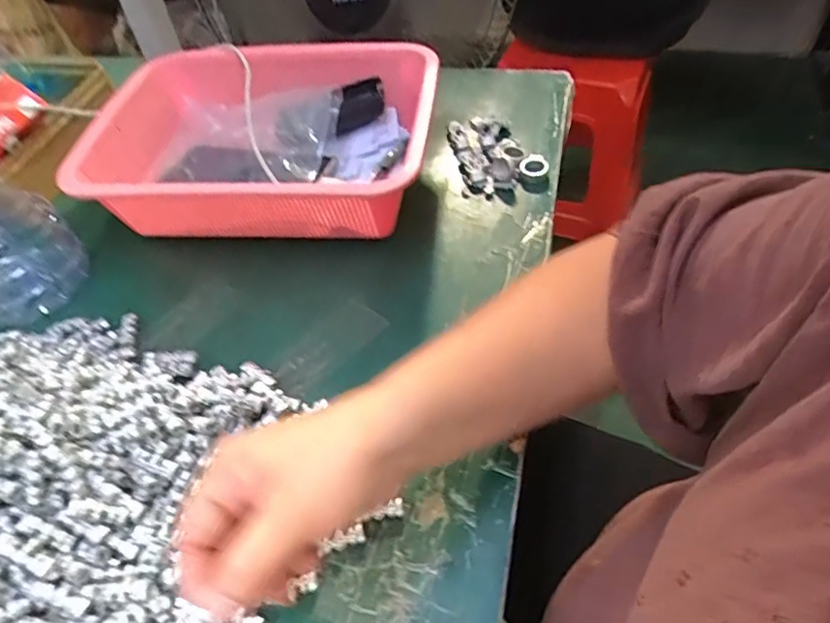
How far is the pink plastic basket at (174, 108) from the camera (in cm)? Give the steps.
Opposite edges: (60, 163), (423, 163)
True span: about 32.8 cm
Span in the image = 423 - 60 = 363 px
Focal length: about 570 px
Depth = focal length * true span / span in the image = 570 * 32.8 / 363 = 51.5 cm
